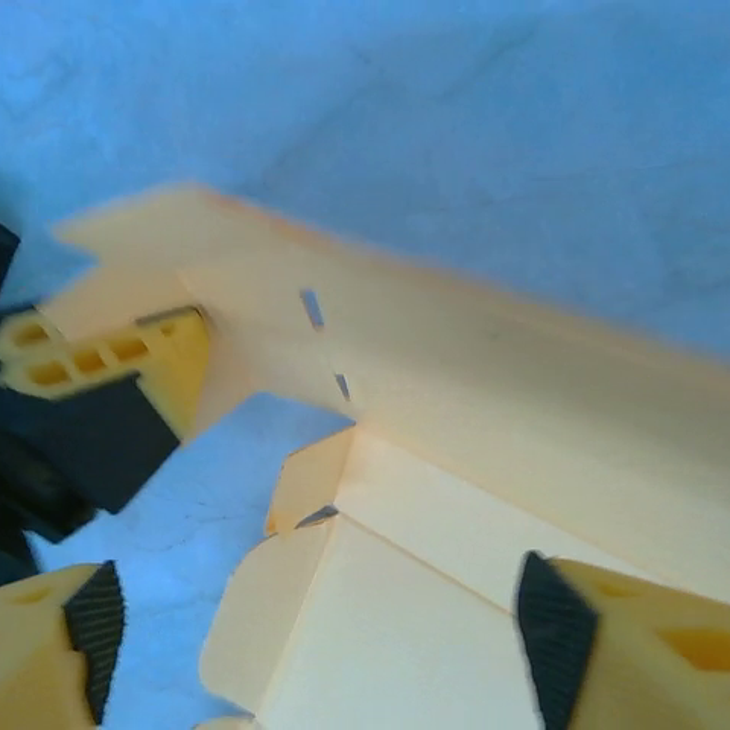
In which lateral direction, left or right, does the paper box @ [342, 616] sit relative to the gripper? right
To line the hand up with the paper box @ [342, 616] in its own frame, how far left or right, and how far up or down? 1.1 centimeters right; 12.4 centimeters down
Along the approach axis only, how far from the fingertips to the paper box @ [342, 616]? around 10.4 centimeters
